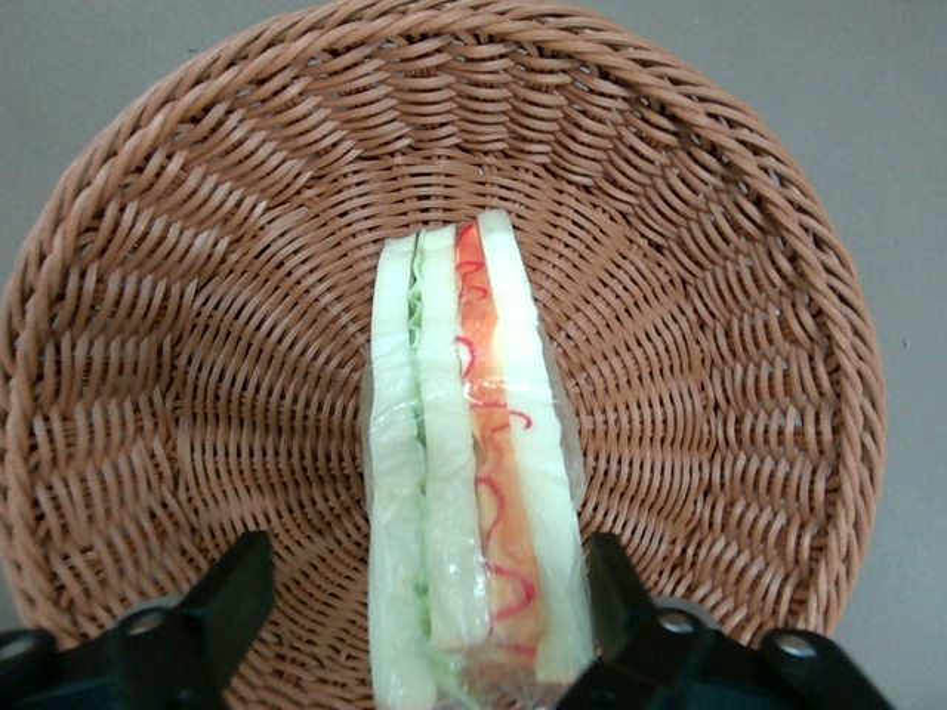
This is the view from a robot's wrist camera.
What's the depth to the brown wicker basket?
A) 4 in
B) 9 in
B)
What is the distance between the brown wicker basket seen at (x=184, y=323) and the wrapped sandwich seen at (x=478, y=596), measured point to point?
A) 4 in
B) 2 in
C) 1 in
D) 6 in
D)
